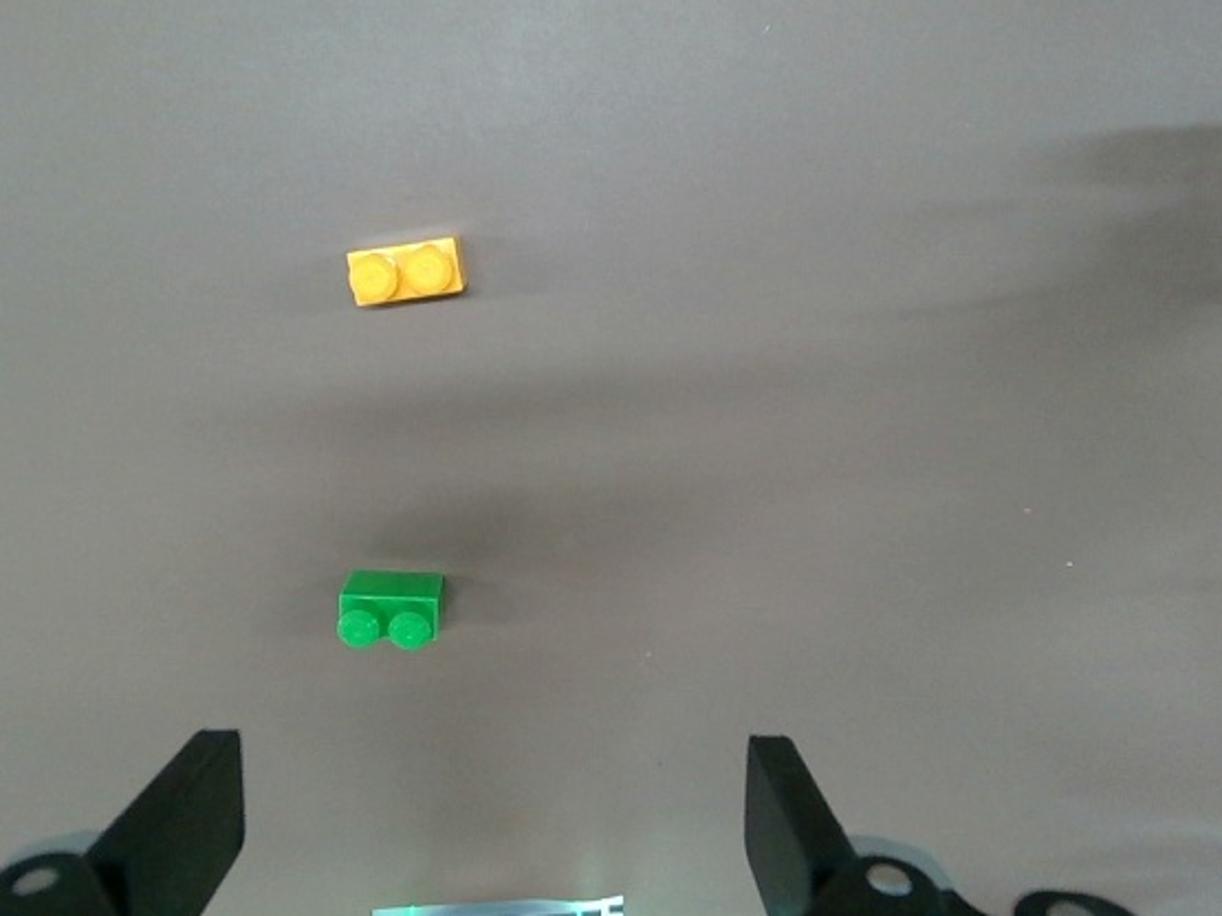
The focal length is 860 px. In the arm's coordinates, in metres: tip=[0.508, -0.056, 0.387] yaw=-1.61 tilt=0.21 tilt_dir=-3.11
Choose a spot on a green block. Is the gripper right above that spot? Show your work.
Green block: pixel (390, 611)
Where the gripper would land: (525, 346)
Error right in the image: about -0.088 m
Error up in the image: about -0.157 m
Image right, in the arm's axes = (cos(yaw), sin(yaw)) = (cos(-1.61), sin(-1.61)) = (-0.039, -0.999)
Image up, in the arm's axes = (-sin(yaw), cos(yaw)) = (0.999, -0.039)
Move = error right * image right + error up * image up = -0.088 * (-0.039, -0.999) + (-0.157) * (0.999, -0.039) = (-0.153, 0.094) m
Goal = tip + move = (0.508, -0.056) + (-0.153, 0.094) = (0.355, 0.038) m
Length of the move = sqrt((-0.153)^2 + 0.094^2) = 0.180 m
Lined up (within 0.02 m)? 0.180 >= 0.02, so no
